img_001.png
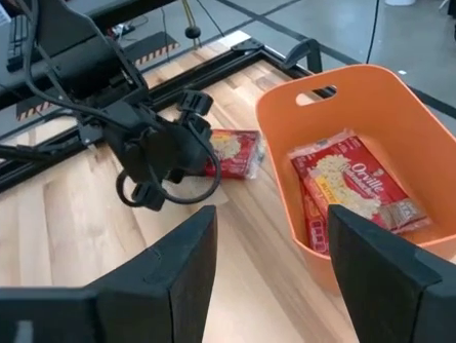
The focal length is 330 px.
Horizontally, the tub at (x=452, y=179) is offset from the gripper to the right.
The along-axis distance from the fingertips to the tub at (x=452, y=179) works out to 22 centimetres.
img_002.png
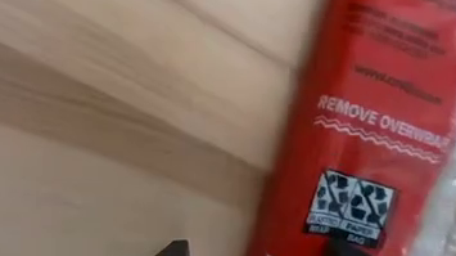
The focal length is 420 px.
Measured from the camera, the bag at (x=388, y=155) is 11 centimetres away.
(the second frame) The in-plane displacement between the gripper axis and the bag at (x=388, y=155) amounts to 3 centimetres to the right and 2 centimetres up.
